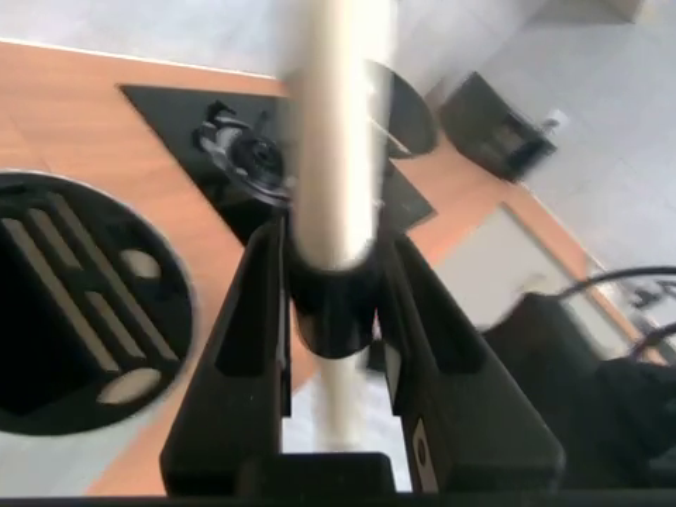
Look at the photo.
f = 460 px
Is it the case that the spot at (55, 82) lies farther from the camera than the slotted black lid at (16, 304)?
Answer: yes
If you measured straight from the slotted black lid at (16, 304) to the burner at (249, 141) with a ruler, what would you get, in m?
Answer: I get 0.614 m.
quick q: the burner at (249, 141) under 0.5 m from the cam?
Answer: no
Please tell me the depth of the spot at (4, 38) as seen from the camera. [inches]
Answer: The spot at (4, 38) sits about 21.4 in away.
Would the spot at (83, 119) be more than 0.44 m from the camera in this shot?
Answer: yes
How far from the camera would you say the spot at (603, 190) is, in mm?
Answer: I'd estimate 1731 mm.
